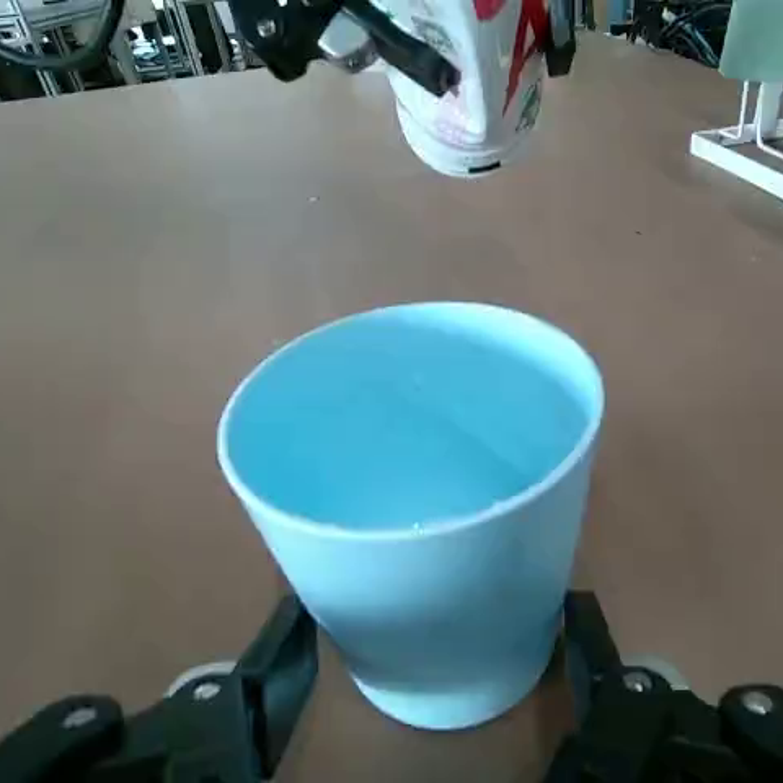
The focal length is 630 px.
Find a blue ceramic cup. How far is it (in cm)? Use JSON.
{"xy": [405, 452], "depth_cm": 17.3}
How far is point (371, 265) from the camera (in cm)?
38.0
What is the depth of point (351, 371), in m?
0.156
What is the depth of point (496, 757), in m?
0.150
